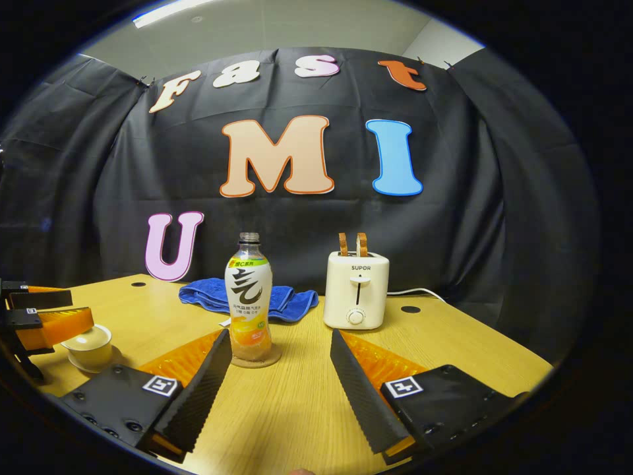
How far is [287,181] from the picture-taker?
654mm

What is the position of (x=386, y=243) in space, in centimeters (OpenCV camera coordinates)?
(22.0, 2.1, 63.6)

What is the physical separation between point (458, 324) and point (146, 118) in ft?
5.045

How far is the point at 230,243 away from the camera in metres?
0.698

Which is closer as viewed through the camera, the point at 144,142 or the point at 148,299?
the point at 148,299

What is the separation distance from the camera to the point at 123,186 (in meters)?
0.672

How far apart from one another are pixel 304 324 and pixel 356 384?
39.0 cm

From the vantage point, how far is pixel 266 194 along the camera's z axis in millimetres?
668

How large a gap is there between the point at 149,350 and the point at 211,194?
2.032ft

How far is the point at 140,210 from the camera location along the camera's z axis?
68.9cm

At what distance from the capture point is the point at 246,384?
210 millimetres

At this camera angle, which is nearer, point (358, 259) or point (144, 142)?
point (358, 259)

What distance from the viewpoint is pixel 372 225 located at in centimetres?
64.7

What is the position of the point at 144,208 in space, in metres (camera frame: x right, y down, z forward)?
(-0.739, -0.151, 0.688)

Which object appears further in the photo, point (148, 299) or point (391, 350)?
point (148, 299)

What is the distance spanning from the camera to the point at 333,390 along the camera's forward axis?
211 mm

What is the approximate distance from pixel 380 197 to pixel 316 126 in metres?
0.344
